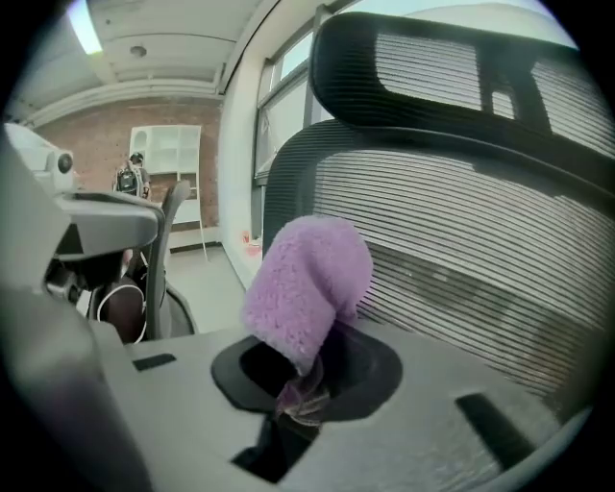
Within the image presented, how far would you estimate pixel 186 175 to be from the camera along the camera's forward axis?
5.313ft

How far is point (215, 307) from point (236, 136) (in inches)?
64.27

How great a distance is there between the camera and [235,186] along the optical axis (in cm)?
137.6

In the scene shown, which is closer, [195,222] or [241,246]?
[241,246]

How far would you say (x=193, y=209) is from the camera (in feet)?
6.043

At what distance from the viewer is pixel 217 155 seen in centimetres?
193.4

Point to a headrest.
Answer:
(451, 68)

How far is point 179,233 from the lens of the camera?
1830mm

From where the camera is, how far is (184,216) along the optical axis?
70.30 inches

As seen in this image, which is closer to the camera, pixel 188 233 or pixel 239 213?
pixel 239 213

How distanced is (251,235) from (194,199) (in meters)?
1.203

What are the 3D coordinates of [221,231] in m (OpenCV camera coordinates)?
(-1.443, -0.172, 2.149)

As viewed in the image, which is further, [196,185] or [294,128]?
[196,185]

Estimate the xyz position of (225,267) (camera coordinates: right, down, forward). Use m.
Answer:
(-1.039, 0.320, 1.619)

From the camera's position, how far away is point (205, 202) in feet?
6.748

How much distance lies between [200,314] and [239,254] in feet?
2.185

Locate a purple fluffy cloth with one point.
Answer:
(309,283)

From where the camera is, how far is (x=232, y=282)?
4.473 feet

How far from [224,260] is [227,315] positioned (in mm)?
989
